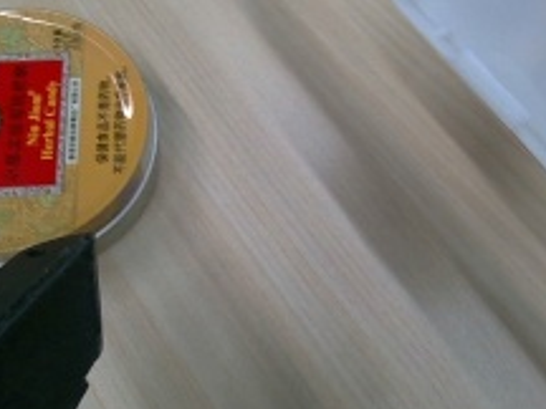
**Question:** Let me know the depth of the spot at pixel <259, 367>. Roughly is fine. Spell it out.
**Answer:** One hundred forty-five millimetres

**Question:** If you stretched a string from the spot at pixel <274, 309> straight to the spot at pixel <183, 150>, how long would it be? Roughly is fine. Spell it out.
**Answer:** Fifty-five millimetres

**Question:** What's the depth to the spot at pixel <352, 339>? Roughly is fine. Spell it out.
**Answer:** One hundred forty-nine millimetres

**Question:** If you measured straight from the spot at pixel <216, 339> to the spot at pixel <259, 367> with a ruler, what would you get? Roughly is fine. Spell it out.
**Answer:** Fourteen millimetres

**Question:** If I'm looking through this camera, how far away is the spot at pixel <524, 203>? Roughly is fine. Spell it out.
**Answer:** One hundred sixty-six millimetres

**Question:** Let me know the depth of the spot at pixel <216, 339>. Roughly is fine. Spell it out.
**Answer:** One hundred forty-seven millimetres

